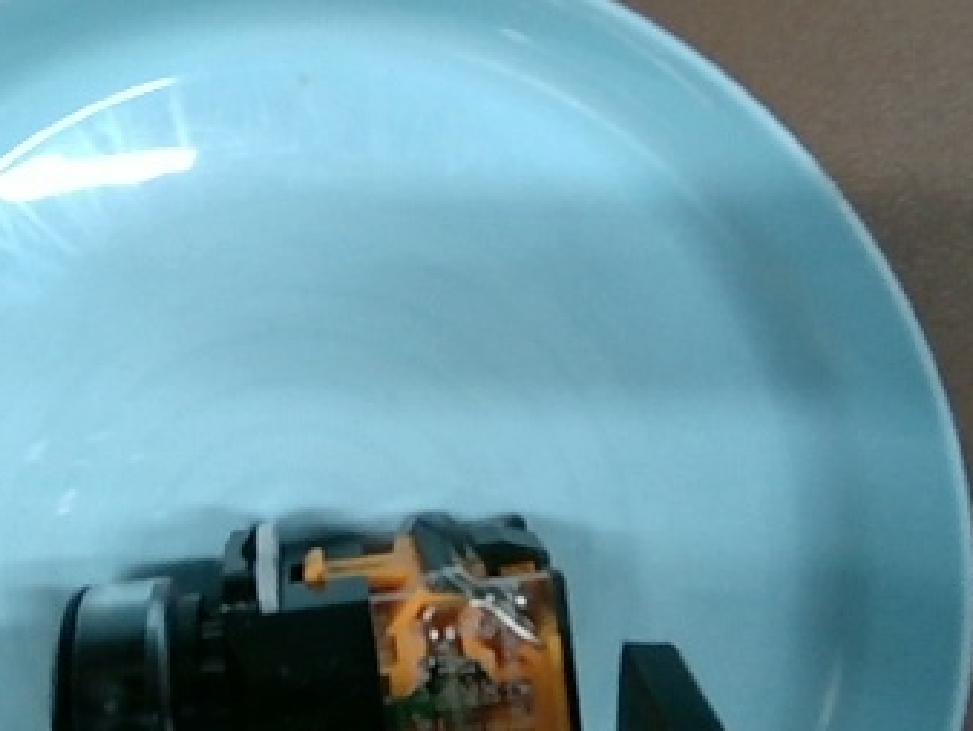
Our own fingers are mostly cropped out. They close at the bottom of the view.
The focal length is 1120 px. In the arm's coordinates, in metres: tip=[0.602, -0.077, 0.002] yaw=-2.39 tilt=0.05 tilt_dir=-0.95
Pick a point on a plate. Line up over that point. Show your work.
Plate: at (220, 228)
Going straight down, the gripper lands at: (290, 704)
Error right in the image ≈ -0.008 m
Error up in the image ≈ 0.070 m
Image right, in the arm's axes = (cos(yaw), sin(yaw)) = (cos(-2.39), sin(-2.39)) = (-0.731, -0.683)
Image up, in the arm's axes = (-sin(yaw), cos(yaw)) = (0.683, -0.731)
Move = error right × image right + error up × image up = -0.008 × (-0.731, -0.683) + 0.070 × (0.683, -0.731) = (0.054, -0.046) m
Target = tip + move = (0.602, -0.077) + (0.054, -0.046) = (0.656, -0.123) m
Length of the move = √(0.054² + (-0.046)²) = 0.071 m
Lined up before the move (within 0.02 m)? 0.071 ≥ 0.02, so no
